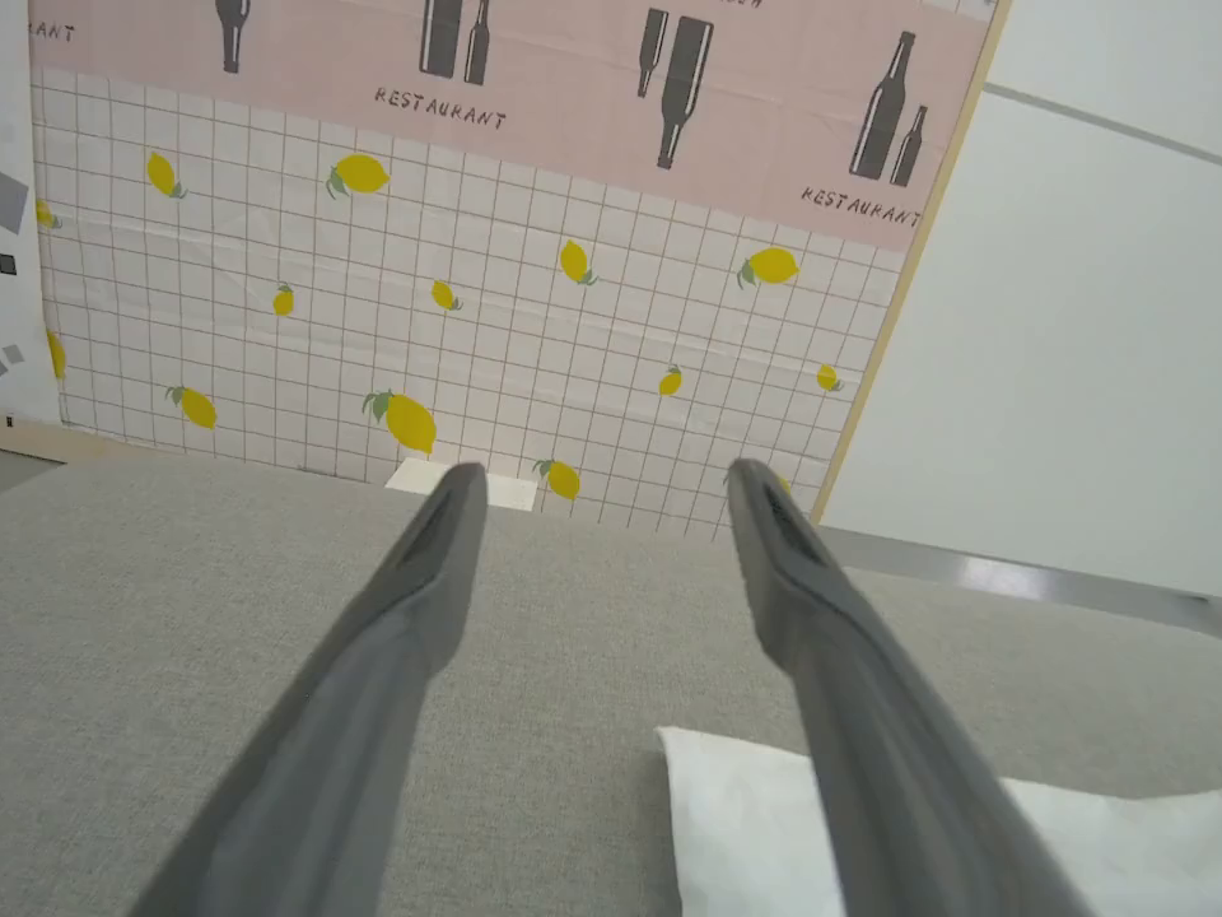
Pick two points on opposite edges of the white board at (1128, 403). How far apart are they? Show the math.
Real size ~ 79.5 cm
Endpoints: (1073, 569), (1208, 165)
Size in the image = sqrt((1208 - 1073)**2 + (569 - 165)**2) = 426 px
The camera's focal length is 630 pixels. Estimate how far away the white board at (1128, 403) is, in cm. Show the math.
Depth = focal length * real size / size in the image = 630 * 79.5 / 426 = 117.6 cm
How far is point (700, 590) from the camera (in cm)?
44.0
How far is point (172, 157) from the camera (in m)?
0.878
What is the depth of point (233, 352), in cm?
99.0
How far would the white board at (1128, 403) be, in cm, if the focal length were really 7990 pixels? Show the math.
Depth = focal length * real size / size in the image = 7990 * 79.5 / 426 = 1491.1 cm
